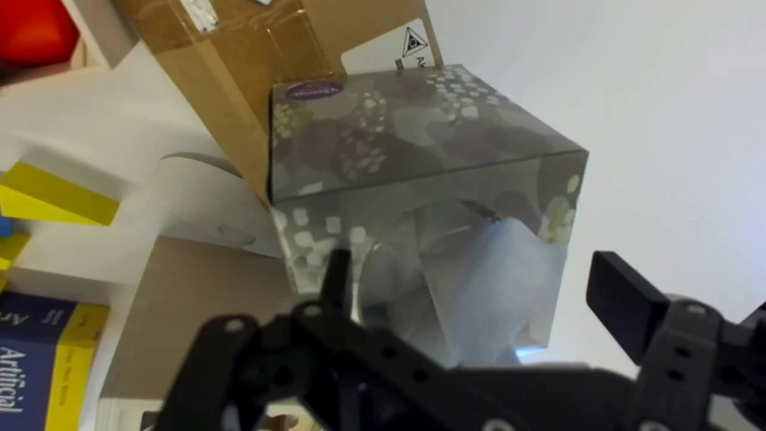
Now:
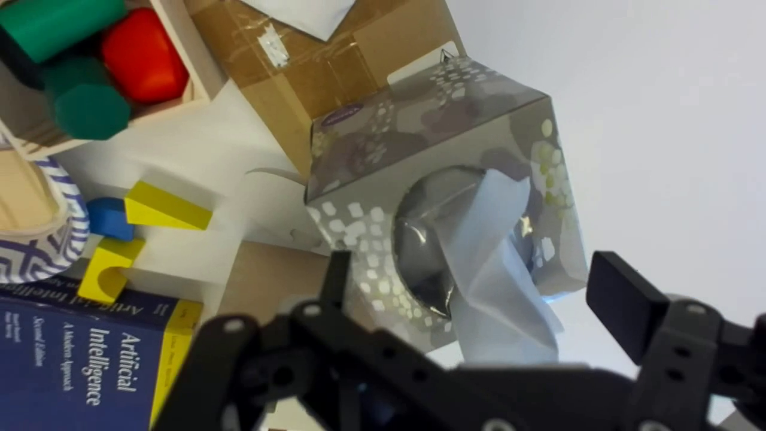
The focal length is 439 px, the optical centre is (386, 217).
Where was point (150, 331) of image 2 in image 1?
[38, 344]
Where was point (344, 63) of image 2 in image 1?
[288, 33]
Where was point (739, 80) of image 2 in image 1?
[697, 84]
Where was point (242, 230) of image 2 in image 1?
[158, 224]
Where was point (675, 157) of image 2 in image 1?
[629, 158]
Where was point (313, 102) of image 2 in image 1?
[248, 78]
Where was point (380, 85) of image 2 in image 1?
[332, 65]
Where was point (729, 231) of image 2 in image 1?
[668, 232]
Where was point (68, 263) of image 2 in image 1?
out of view
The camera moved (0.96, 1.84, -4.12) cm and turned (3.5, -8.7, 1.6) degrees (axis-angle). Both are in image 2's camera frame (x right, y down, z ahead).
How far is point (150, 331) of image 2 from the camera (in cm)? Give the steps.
Match in image 1: (38, 344)
Lens distortion: small
Without the rotation = (38, 344) rotated by (-3.5, 8.7, -1.6) degrees = (134, 368)
Disparity in y = 368 - 331 = 37 px
Pixels from centre = 368 - 217 = 151 px
Depth = (focal length × move down - pixels from centre × move ahead) / disparity = (439 × 1.84 - 151 × (-4.12)) / 37 = (807.76 - (-622.12)) / 37 = 1429.88 / 37 = 38.6 cm
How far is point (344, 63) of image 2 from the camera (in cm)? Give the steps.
Match in image 1: (288, 33)
Lens distortion: small
Without the rotation = (288, 33) rotated by (-3.5, 8.7, -1.6) degrees = (353, 69)
Disparity in x = 353 - 344 = 9 px, too small to triangulate
Depth ≈ 28.9 cm
